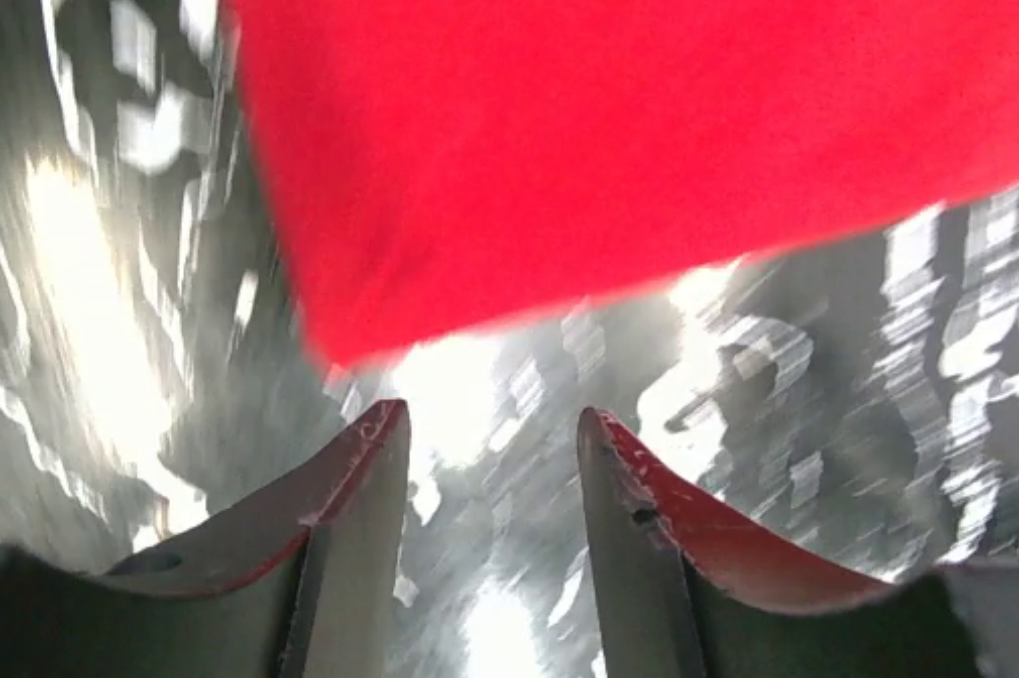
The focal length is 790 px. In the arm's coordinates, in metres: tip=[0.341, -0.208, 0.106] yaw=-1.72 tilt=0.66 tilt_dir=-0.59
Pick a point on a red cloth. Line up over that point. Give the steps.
Red cloth: at (565, 65)
Going straight down, the gripper lands at: (416, 330)
Gap right in the image ≈ 0.039 m
Gap up in the image ≈ 0.069 m
Image right, in the arm's axes = (cos(yaw), sin(yaw)) = (cos(-1.72), sin(-1.72)) = (-0.149, -0.989)
Image up, in the arm's axes = (-sin(yaw), cos(yaw)) = (0.989, -0.149)
Move = gap right × image right + gap up × image up = 0.039 × (-0.149, -0.989) + 0.069 × (0.989, -0.149) = (0.062, -0.049) m
Target = tip + move = (0.341, -0.208) + (0.062, -0.049) = (0.403, -0.257) m
Length of the move = √(0.062² + (-0.049)²) = 0.079 m
Lined up already (within 0.02 m)? 0.079 ≥ 0.02, so no
